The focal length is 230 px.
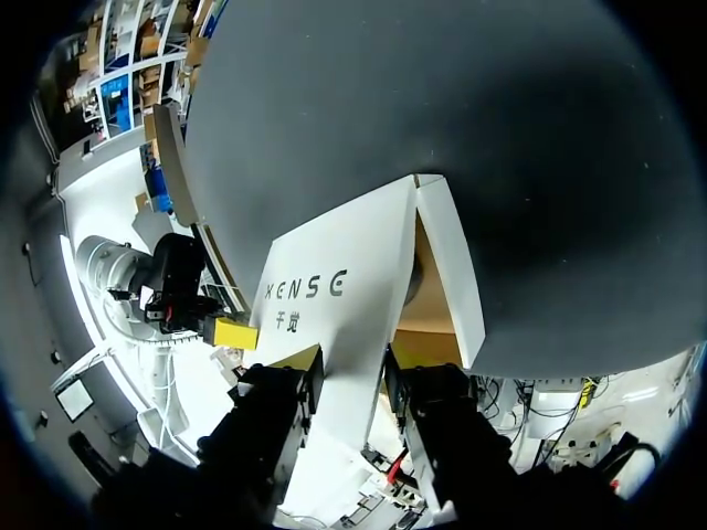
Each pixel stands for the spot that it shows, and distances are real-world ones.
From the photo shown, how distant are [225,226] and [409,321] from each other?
497 millimetres

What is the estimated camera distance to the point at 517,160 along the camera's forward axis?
0.347 ft

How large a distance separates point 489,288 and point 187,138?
0.866 m

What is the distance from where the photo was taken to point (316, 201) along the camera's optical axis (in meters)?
0.244

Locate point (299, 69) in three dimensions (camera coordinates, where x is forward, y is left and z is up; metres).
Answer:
(0.170, 0.058, 0.202)

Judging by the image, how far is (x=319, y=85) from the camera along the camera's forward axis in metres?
0.169

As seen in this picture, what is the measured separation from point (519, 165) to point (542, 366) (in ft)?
0.537

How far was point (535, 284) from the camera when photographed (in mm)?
128

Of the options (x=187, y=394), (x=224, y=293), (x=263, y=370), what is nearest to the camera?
(x=263, y=370)

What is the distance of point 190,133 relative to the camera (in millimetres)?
481

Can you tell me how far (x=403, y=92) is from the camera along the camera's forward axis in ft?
0.428

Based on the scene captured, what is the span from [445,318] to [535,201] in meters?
0.125

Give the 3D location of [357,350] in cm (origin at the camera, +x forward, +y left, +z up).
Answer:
(10.3, -0.1, -3.9)

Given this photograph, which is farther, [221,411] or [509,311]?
[221,411]

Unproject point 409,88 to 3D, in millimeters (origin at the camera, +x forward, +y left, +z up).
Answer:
(127, -37, 125)

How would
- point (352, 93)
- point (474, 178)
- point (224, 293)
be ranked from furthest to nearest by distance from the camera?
1. point (224, 293)
2. point (352, 93)
3. point (474, 178)

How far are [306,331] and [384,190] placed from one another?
0.329 feet

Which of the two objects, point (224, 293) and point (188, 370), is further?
point (188, 370)

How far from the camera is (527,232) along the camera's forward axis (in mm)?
120

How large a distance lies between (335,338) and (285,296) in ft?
0.271

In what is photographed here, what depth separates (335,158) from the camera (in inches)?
7.89

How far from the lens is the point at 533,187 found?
0.347 ft

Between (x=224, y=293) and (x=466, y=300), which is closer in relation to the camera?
(x=466, y=300)
